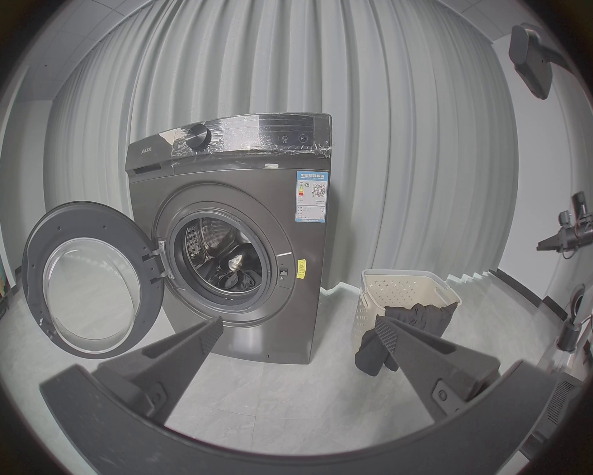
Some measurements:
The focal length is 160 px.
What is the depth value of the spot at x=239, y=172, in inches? 13.0
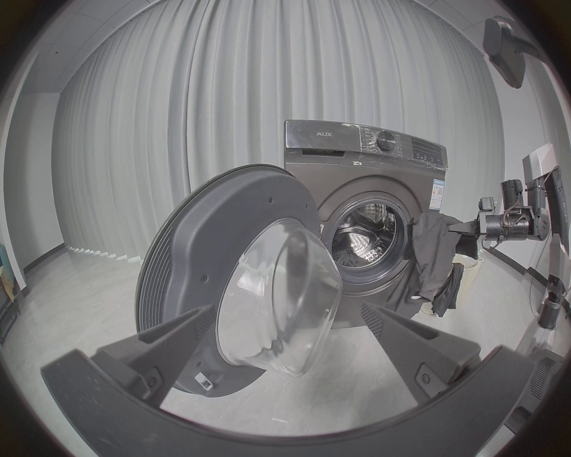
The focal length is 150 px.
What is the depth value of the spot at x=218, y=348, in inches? 6.5
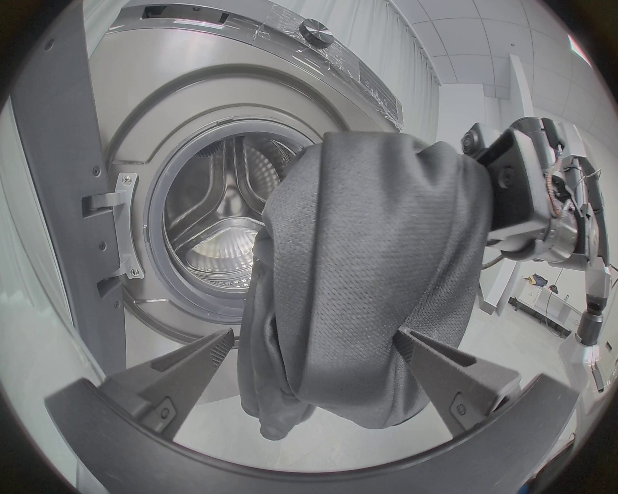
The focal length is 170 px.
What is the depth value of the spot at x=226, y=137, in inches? 6.7
